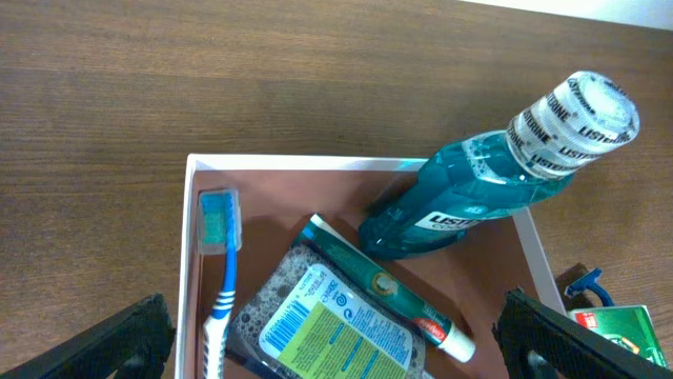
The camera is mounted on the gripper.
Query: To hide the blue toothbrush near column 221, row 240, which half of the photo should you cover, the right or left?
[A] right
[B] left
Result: B
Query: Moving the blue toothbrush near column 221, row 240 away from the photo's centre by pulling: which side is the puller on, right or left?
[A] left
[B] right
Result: A
